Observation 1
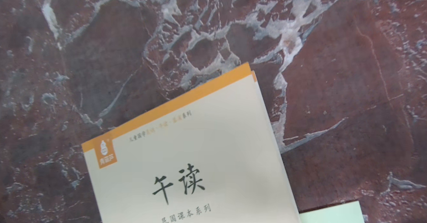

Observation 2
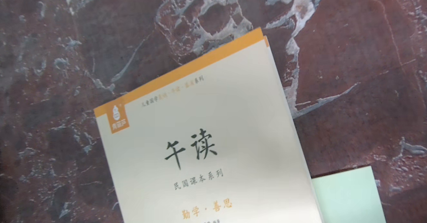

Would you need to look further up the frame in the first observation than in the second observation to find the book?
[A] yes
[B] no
B
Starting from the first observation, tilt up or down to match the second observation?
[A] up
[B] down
B
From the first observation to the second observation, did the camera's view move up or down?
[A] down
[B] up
A
